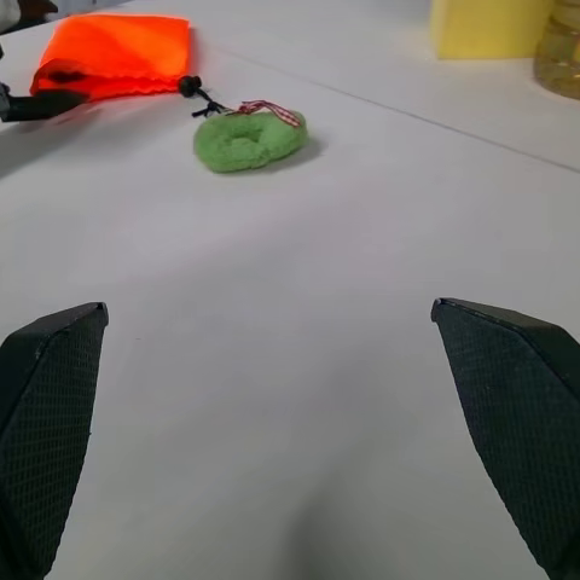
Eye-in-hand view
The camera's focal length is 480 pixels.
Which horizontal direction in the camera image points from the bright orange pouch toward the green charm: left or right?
right
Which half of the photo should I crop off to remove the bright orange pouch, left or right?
left
